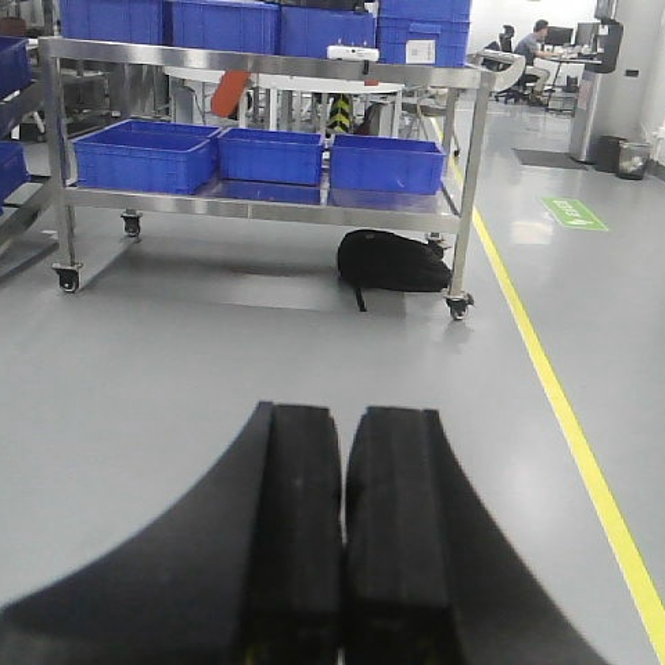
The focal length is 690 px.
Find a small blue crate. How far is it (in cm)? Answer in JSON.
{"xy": [137, 155], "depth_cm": 234.7}
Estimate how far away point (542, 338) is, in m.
2.37
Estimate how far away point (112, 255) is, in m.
2.84
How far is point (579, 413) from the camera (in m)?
1.93
